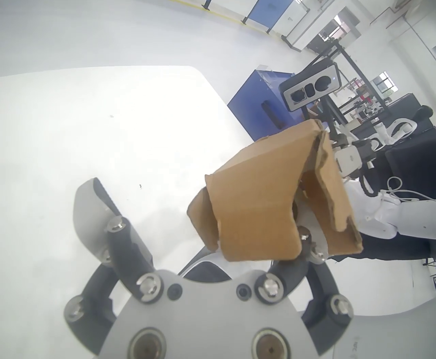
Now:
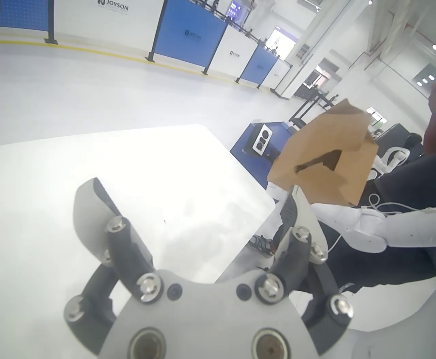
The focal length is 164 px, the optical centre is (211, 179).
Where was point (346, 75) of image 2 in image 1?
[367, 31]
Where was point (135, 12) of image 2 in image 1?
out of view
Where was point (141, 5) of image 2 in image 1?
out of view
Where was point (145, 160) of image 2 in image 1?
[118, 108]
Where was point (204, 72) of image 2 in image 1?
[205, 7]
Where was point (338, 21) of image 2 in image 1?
out of view
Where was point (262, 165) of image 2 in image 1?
[264, 124]
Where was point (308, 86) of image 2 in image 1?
[324, 38]
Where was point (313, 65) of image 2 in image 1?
[332, 14]
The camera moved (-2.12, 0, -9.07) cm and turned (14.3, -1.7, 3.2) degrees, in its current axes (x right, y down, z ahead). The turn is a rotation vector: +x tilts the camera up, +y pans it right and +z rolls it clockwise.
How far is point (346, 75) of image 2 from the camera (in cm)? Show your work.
Match in image 1: (367, 31)
Lens distortion: too large to triangulate
Estimated depth ≈ 534.6 cm
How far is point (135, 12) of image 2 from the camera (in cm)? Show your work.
Match in image 1: out of view, so can't triangulate
Estimated depth ≈ 220.5 cm
